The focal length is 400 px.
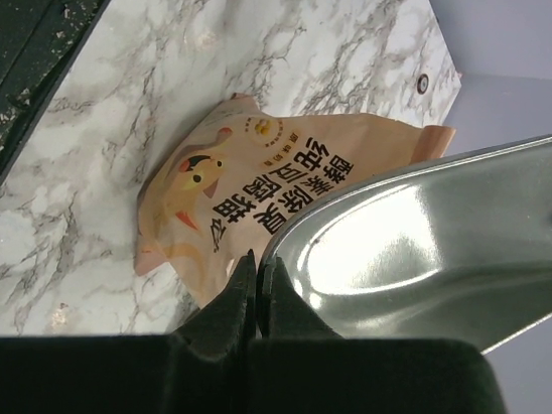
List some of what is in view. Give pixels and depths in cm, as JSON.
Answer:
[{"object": "printed orange-tan bag", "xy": [248, 191], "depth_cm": 33.6}]

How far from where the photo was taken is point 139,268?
46.8 cm

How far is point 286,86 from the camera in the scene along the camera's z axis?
550 millimetres

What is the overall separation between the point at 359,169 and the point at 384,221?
0.196m

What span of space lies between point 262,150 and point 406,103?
50.1 cm

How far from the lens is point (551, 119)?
0.784 metres

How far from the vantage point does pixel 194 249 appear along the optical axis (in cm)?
34.4

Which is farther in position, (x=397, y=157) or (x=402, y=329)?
(x=397, y=157)

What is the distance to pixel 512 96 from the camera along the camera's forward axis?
2.776 ft

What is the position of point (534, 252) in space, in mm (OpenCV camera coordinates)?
(101, 18, 152)

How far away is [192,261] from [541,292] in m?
0.267

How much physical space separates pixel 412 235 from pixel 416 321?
0.036 m

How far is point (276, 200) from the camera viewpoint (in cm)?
32.9

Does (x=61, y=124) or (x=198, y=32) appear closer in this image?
(x=61, y=124)

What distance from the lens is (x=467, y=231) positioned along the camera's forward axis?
0.155 metres

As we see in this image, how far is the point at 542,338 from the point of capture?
0.663 meters

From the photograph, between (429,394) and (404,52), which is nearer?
(429,394)

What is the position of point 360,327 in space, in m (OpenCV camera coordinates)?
(0.034, 0.050, 0.161)
